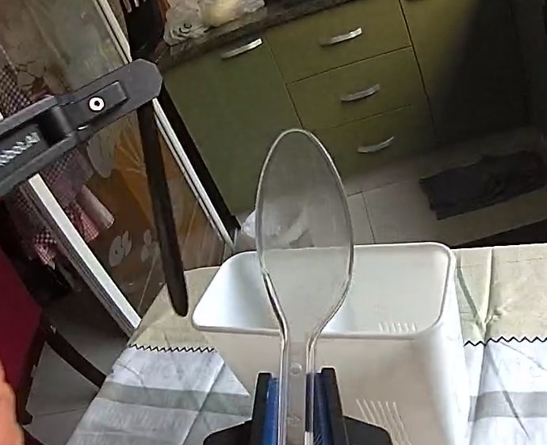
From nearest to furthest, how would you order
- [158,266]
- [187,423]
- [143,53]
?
[143,53] → [187,423] → [158,266]

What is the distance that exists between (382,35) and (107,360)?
1.521m

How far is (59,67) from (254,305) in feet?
3.501

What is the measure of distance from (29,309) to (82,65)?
0.701m

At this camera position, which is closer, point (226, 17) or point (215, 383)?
point (215, 383)

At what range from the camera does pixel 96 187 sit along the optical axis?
4.002 ft

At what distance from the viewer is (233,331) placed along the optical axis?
254 millimetres

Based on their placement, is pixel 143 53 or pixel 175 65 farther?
pixel 175 65

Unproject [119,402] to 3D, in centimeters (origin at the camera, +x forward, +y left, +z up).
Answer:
(46.9, 16.3, -18.5)

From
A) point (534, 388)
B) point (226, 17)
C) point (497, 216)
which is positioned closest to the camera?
point (534, 388)

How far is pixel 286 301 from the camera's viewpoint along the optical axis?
0.438 ft

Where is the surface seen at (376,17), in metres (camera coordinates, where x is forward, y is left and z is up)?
(1.526, -0.341, 0.697)

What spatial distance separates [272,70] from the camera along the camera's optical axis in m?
1.651

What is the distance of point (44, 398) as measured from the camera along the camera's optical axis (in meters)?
1.653

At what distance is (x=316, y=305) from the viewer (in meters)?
0.133

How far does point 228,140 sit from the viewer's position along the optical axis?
1818mm

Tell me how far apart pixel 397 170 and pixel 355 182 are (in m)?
0.174

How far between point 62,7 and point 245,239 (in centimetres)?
115.9

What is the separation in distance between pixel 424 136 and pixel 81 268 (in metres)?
1.337

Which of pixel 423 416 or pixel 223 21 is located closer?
pixel 423 416

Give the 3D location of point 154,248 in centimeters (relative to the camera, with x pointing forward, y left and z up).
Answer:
(133.7, 33.3, -7.0)

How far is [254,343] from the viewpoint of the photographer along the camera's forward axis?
0.255 metres

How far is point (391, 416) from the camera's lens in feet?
0.858
